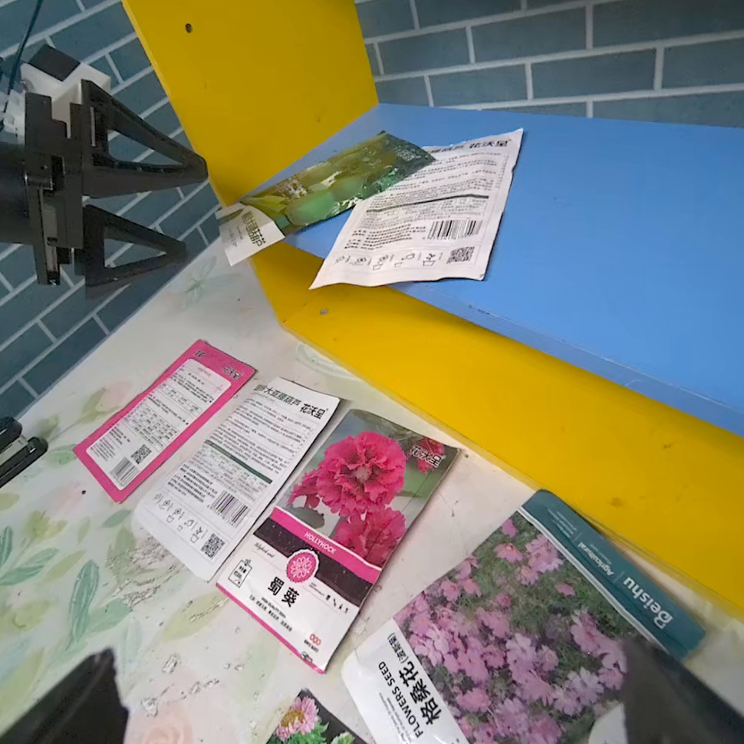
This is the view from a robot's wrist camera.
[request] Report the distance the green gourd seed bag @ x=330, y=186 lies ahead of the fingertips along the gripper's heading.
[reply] 38.9 cm
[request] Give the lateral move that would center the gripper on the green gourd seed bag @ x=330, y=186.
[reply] left by 2.6 cm
